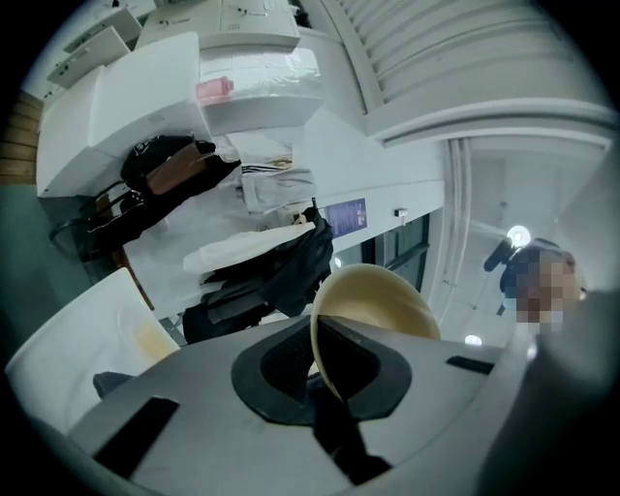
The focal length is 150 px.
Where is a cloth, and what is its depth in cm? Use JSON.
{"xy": [265, 192], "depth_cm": 64.9}
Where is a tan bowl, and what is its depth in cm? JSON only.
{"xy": [364, 294], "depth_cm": 13.3}
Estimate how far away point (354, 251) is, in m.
2.052
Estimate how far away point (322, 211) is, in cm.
115.8
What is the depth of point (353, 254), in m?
2.054
